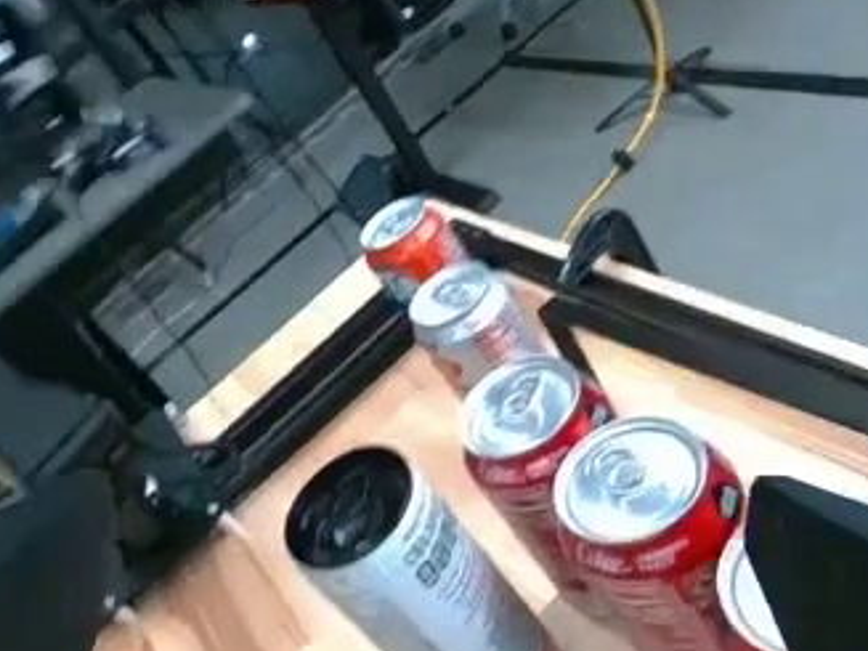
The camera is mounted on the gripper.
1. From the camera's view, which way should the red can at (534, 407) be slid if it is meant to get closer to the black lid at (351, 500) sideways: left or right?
Left.
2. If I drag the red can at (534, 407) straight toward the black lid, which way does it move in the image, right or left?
Left.
